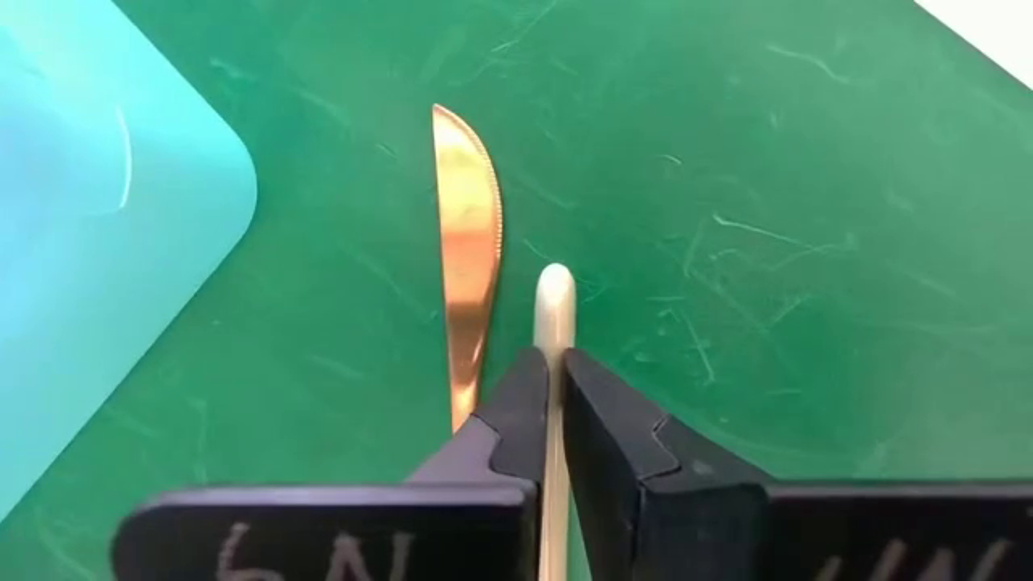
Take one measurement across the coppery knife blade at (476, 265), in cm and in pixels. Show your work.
Physical size ≈ 1.0 cm
Endpoints: (442, 268), (498, 264)
Size in the image = √((498 - 442)² + (268 - 264)²) = 56 px
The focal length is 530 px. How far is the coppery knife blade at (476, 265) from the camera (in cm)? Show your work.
Distance from the camera = focal length × physical size / size in the image = 530 × 1.0 / 56 = 9.5 cm
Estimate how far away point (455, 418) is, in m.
0.10
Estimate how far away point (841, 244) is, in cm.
9.0
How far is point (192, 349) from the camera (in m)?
0.11
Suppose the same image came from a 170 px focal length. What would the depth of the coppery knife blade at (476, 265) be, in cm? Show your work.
Distance from the camera = focal length × physical size / size in the image = 170 × 1.0 / 56 = 3.0 cm
